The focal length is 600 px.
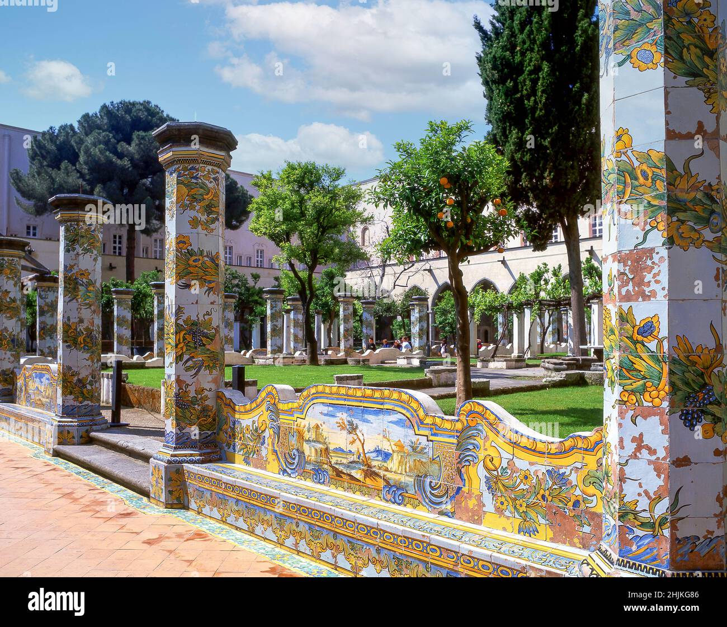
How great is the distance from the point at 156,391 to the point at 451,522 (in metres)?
9.47

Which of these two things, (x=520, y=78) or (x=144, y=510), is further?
(x=520, y=78)

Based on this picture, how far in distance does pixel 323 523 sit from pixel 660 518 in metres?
2.30

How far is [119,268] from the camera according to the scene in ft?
127

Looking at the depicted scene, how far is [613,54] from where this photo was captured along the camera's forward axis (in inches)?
103

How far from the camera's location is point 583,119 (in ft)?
53.6

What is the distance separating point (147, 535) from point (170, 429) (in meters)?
1.13

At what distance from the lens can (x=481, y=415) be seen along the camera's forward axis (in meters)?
3.37

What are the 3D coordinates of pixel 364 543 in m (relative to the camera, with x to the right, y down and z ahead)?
(0.01, 1.45, 3.76)

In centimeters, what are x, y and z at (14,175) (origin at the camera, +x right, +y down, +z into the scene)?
(-2032, -800, 3472)

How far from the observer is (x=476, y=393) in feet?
37.6

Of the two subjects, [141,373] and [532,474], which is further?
[141,373]

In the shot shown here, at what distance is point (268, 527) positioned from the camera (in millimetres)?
4609

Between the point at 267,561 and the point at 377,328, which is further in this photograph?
the point at 377,328

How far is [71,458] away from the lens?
7875 millimetres

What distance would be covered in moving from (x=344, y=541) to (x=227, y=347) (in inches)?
856

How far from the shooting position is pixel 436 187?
8055 millimetres

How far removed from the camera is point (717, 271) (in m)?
2.38

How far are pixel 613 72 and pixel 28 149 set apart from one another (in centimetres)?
4054

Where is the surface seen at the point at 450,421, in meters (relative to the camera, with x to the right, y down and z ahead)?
(0.52, 0.64, 3.54)

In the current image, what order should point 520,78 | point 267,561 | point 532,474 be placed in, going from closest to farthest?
point 532,474 → point 267,561 → point 520,78

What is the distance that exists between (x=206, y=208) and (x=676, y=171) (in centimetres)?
434

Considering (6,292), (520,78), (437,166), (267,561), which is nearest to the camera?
(267,561)
